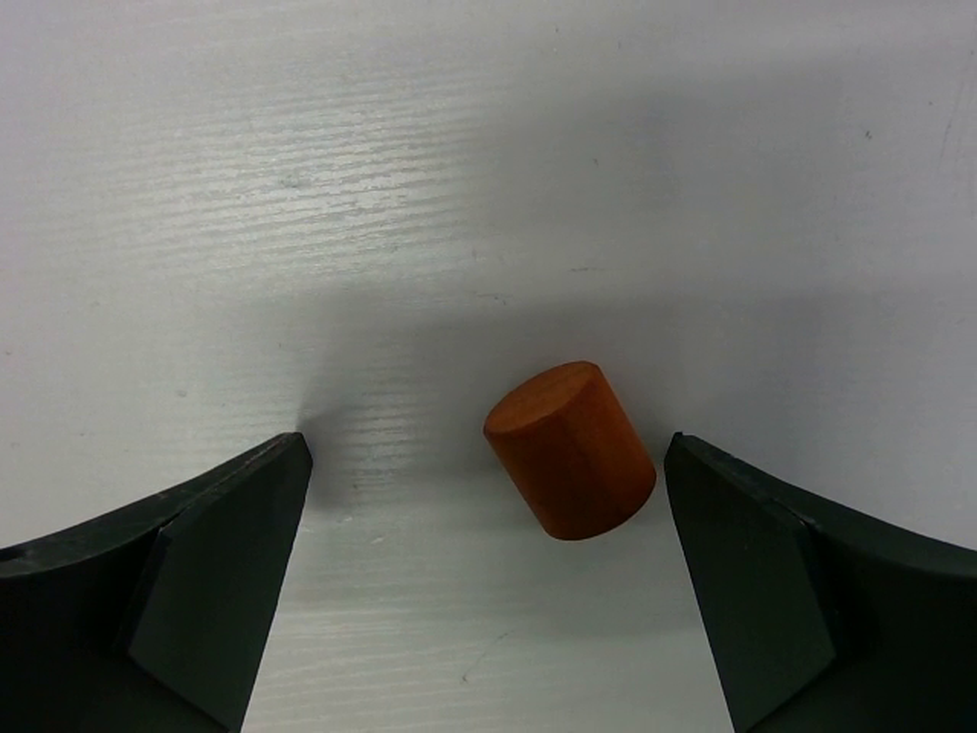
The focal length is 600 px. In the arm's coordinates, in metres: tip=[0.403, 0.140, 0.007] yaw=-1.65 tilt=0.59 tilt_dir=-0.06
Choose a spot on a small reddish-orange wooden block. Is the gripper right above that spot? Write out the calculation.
Small reddish-orange wooden block: at (561, 434)
Where the gripper would land: (483, 444)
Error right in the picture ≈ 0.016 m
Error up in the picture ≈ 0.013 m
Picture right, in the arm's axes = (cos(yaw), sin(yaw)) = (cos(-1.65), sin(-1.65)) = (-0.079, -0.997)
Picture up, in the arm's axes = (-sin(yaw), cos(yaw)) = (0.997, -0.079)
Move = error right × picture right + error up × picture up = 0.016 × (-0.079, -0.997) + 0.013 × (0.997, -0.079) = (0.012, -0.017) m
Target = tip + move = (0.403, 0.140) + (0.012, -0.017) = (0.415, 0.123) m
Length of the move = √(0.012² + (-0.017)²) = 0.021 m
Lined up (within 0.02 m)? 0.021 ≥ 0.02, so no
